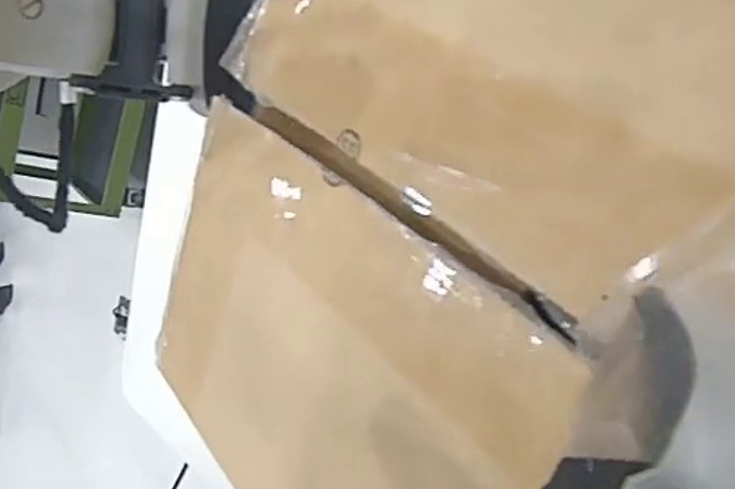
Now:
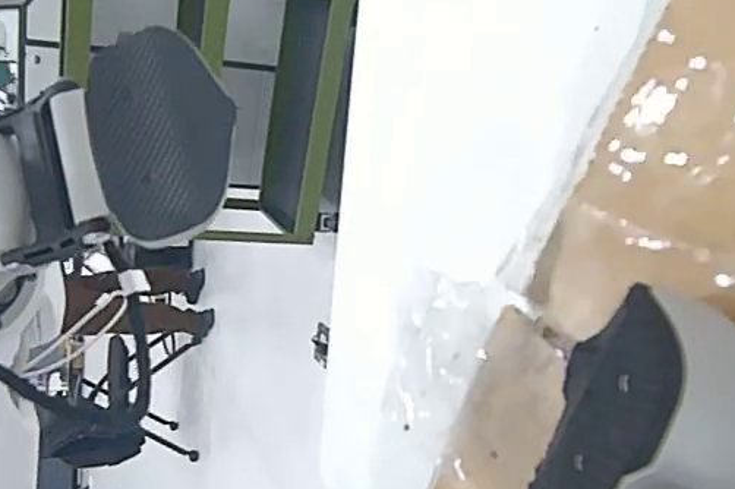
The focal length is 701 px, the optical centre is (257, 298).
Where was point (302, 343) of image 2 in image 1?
[101, 317]
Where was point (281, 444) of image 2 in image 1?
[76, 420]
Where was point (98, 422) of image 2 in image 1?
out of view
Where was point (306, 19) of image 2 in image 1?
out of view
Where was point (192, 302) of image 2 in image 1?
out of view
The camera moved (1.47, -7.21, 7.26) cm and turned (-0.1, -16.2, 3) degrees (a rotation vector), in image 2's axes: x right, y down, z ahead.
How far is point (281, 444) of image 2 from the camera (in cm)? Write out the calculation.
In image 1: (76, 420)
Lens distortion: small
Corrected for the turn = (76, 420) rotated by (0.1, 16.2, -3) degrees = (284, 419)
Parallax in y = 419 - 444 = -25 px
Pixels from centre = 419 - 298 = 121 px
Depth = (focal length · move down - pixels from centre · move ahead) / parallax = (701 · (-7.21) - 121 · 7.26) / (-25) = (-5054.21 - 878.46) / (-25) = -5932.67 / (-25) = 237.3 cm
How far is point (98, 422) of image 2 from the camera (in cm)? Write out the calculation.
In image 1: out of view, so can't triangulate
Depth by eye ≈ 334.1 cm
